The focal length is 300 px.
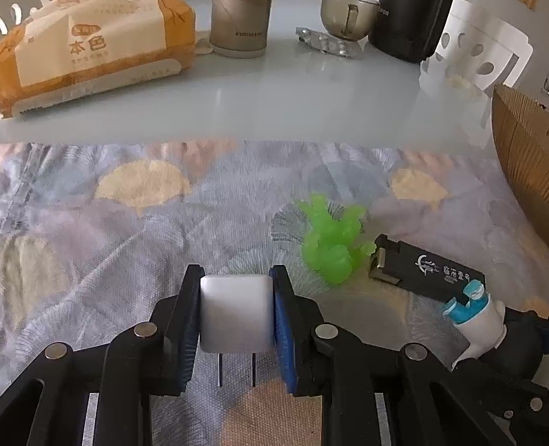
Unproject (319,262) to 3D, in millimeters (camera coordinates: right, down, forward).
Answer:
(22, 19, 141)

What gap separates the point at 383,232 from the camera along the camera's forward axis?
0.174 m

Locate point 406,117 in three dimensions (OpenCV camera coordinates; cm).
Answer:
(14.4, -10.7, 28.3)

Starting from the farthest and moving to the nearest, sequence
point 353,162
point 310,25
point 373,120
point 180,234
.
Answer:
point 310,25 > point 373,120 > point 353,162 > point 180,234

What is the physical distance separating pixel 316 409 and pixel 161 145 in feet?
0.577

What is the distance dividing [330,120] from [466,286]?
172mm

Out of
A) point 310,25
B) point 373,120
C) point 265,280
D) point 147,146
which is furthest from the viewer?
point 310,25

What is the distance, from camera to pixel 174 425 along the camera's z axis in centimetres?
9.3

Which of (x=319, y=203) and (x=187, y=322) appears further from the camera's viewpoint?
(x=319, y=203)

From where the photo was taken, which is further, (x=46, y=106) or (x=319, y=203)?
(x=46, y=106)

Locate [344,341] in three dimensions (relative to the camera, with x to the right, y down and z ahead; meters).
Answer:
(0.021, 0.034, 0.080)

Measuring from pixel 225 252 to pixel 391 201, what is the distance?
118 millimetres

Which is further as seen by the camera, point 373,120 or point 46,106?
point 373,120

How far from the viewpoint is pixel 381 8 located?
385 millimetres

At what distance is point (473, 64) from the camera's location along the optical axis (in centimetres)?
55.9

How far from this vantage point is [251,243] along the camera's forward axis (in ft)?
0.499

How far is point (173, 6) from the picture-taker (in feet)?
0.674

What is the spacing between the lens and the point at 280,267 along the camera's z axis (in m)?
0.121

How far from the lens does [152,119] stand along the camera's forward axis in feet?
0.675

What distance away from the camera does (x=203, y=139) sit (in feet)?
0.629

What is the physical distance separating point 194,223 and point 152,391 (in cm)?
9.8

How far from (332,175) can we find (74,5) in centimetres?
27.2

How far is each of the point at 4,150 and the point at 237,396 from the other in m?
0.224
